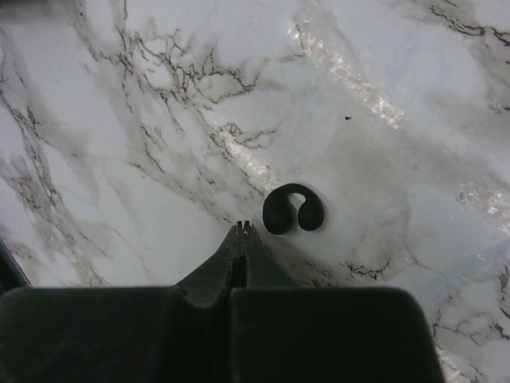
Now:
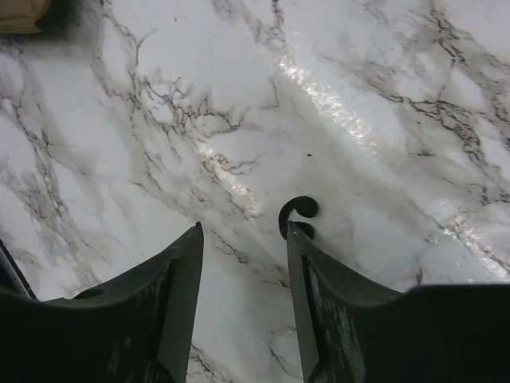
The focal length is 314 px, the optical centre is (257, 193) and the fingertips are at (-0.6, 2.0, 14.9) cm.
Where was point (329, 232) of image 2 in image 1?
[376, 219]
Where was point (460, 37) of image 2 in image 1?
out of view
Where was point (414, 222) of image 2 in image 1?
[499, 203]
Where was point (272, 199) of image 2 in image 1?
[299, 177]
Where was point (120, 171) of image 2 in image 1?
[115, 151]
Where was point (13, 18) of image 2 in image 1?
out of view
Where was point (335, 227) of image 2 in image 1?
[384, 212]
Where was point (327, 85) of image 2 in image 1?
[371, 21]
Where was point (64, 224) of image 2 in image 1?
[59, 215]
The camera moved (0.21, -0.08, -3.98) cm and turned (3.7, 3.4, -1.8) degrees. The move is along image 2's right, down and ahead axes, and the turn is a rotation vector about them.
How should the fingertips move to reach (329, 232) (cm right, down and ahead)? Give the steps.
In image 1: (376, 219)
Lens distortion: small
Corrected for the turn = (376, 219) rotated by (-3.7, -3.4, 1.8) degrees = (355, 242)
Shift in x = 355 - 329 = 26 px
Pixels from centre = 355 - 257 = 98 px
Depth = (focal length * move right - pixels from centre * move ahead) / shift = (314 * 0.21 - 98 * (-3.98)) / 26 = (65.94 - (-390.04)) / 26 = 455.98 / 26 = 17.5 cm
Right of the camera = (x - centre x) * depth / focal length = (329 - 257) * 17.5 / 314 = 4.0 cm
Down from the camera = (y - centre y) * depth / focal length = (232 - 193) * 17.5 / 314 = 2.2 cm
Offset = (right, down, depth) - fingertips = (4.0, 2.2, 17.5) - (-0.6, 2.0, 14.9) = (4.6, 0.2, 2.6) cm
Between the fingers? no
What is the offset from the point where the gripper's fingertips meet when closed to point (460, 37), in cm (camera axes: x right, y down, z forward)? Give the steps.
In image 1: out of view, so can't triangulate
Depth by eye ~ 15.0 cm
Right of the camera ~ 9.9 cm
Down from the camera ~ -7.6 cm
Offset = (right, down, depth) - fingertips = (9.9, -7.6, 15.0) - (-0.6, 2.0, 14.9) = (10.5, -9.6, 0.1) cm
Between the fingers? no
